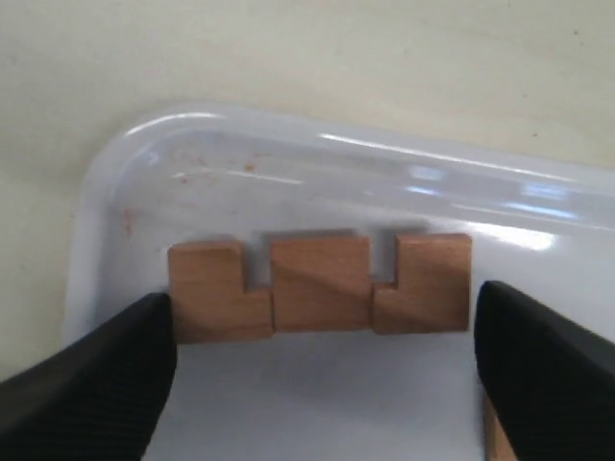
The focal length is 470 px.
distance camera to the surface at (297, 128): 4.8 inches
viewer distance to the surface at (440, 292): 4.8 inches
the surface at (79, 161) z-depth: 4.8 inches
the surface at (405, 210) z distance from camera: 5.2 inches
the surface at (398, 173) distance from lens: 5.0 inches
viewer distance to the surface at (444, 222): 5.3 inches
